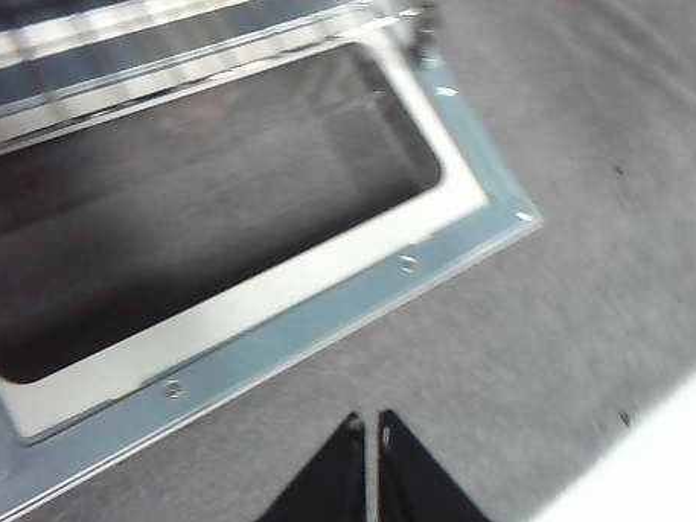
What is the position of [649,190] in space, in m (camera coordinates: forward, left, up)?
(0.458, -0.202, 0.047)

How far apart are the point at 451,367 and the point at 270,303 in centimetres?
11.8

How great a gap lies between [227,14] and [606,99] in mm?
267

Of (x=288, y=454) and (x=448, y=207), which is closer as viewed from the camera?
(x=288, y=454)

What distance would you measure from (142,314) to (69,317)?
0.030 metres

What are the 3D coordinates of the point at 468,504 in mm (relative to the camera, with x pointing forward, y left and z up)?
(87, -15, -31)

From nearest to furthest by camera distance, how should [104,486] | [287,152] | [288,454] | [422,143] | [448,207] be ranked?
[104,486] → [288,454] → [448,207] → [287,152] → [422,143]

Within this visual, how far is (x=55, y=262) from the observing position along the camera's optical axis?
315 millimetres

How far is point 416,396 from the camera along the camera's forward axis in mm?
354

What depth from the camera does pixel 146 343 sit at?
27.6cm

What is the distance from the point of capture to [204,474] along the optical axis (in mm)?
307

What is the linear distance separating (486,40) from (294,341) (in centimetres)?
26.3

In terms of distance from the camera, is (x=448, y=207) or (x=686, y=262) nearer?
(x=448, y=207)

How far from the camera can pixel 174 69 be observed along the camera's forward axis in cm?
34.3

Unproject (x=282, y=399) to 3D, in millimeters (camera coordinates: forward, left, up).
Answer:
(329, 31, -66)

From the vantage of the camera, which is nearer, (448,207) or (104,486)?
(104,486)

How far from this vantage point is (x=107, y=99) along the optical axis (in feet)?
1.078

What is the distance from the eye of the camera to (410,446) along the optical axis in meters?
0.103

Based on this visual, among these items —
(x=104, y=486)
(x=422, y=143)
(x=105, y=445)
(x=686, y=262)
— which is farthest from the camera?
(x=686, y=262)

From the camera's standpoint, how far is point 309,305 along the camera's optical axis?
303 millimetres

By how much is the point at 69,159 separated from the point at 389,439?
275mm

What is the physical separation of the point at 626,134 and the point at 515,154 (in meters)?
0.096

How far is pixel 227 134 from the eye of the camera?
14.38 inches
